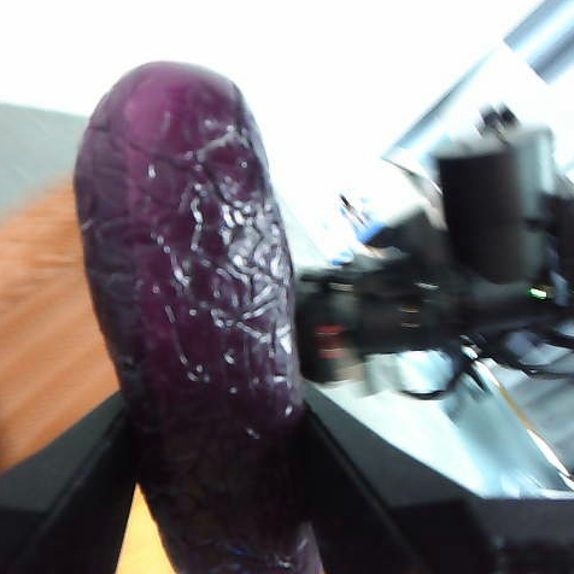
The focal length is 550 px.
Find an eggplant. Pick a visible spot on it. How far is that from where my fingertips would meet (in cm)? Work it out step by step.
Where the fingertips would meet: pixel (217, 396), depth ≈ 13.3 cm
Eggplant: pixel (188, 263), depth ≈ 9.1 cm
Ahead = object depth - fingertip depth = 9.1 - 13.3 = -4.2 cm
Right of the fingertips ≈ -0.5 cm
Down from the fingertips ≈ -3.1 cm
Distance = sqrt(ahead^2 + right^2 + down^2) = sqrt((-4.2)^2 + (-0.5)^2 + (-3.1)^2) = 5.2 cm
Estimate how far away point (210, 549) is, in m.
0.11
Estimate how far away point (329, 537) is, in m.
0.08
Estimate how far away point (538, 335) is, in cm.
34.2
